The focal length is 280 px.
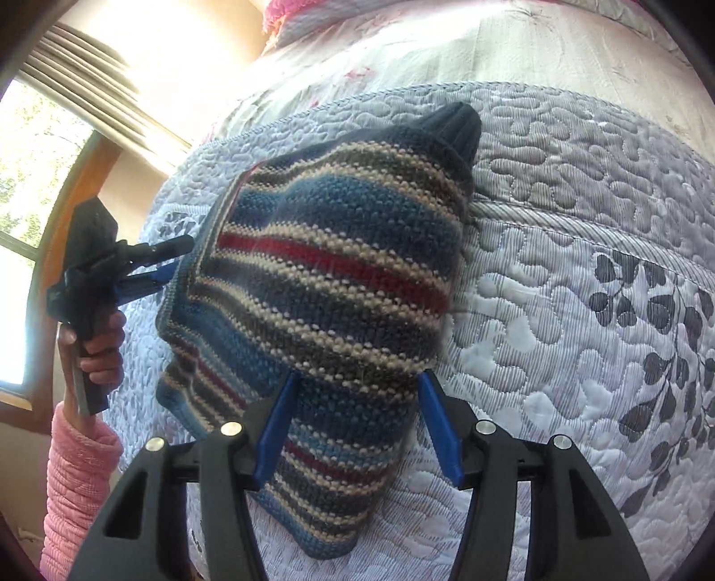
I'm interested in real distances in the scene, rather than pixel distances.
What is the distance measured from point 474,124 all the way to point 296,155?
5.32 inches

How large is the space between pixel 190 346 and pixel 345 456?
7.42 inches

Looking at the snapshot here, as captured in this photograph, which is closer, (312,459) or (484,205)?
(312,459)

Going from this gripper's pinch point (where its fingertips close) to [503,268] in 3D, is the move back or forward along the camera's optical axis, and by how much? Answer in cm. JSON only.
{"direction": "forward", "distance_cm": 2.4}

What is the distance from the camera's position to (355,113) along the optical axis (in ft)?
0.870

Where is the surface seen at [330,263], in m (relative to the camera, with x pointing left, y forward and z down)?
(0.012, 0.126, -0.019)

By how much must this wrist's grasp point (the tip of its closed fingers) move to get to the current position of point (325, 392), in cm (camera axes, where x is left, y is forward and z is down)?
(1.6, -0.6, 0.4)

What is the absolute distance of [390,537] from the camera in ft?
0.449

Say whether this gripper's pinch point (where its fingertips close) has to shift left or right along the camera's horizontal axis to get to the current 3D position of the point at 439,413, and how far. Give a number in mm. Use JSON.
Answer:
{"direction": "right", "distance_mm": 28}

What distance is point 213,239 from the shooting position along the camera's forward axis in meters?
0.216

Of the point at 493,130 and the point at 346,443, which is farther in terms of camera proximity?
the point at 493,130

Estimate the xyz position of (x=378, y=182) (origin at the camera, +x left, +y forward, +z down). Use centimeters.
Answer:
(-1.0, 12.4, -6.0)

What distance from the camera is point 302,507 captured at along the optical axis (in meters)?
0.125

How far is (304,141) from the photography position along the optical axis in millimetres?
301

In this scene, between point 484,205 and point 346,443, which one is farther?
point 484,205

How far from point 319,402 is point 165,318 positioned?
0.727 ft

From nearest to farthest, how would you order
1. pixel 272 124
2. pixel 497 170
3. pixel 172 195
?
pixel 497 170 < pixel 272 124 < pixel 172 195

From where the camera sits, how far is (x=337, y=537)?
120 millimetres

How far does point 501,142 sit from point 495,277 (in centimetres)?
12.4

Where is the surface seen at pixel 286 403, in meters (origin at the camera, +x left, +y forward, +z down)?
(0.028, 0.102, 0.039)

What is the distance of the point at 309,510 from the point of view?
0.123 meters

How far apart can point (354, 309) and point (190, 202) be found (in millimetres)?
465

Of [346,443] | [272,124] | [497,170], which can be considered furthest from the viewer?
[272,124]

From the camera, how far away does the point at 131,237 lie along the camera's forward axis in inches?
35.07

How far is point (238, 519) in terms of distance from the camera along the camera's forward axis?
4.2 cm

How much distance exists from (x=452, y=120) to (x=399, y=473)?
0.748 feet

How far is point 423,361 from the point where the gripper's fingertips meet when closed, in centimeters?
3.3
